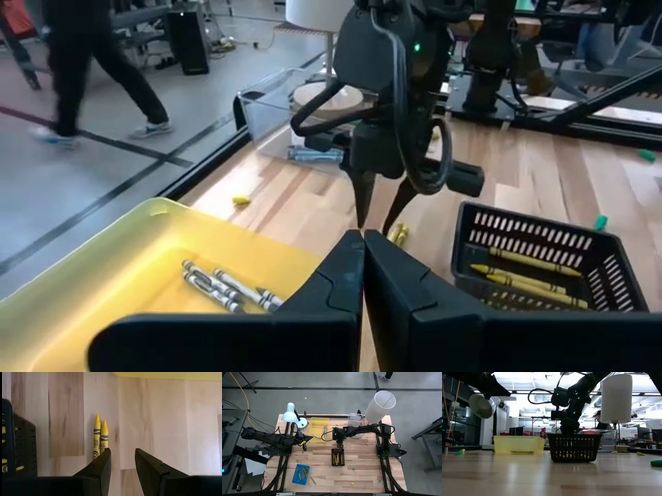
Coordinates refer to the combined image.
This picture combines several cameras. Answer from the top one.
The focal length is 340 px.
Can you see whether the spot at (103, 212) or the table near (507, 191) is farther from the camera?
spot at (103, 212)
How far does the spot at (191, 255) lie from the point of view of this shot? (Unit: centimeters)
37.7
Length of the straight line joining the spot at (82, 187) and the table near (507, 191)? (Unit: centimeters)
225.0
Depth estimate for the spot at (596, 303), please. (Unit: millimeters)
328
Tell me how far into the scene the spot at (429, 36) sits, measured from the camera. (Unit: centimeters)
26.5
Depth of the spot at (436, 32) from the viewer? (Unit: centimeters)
27.3
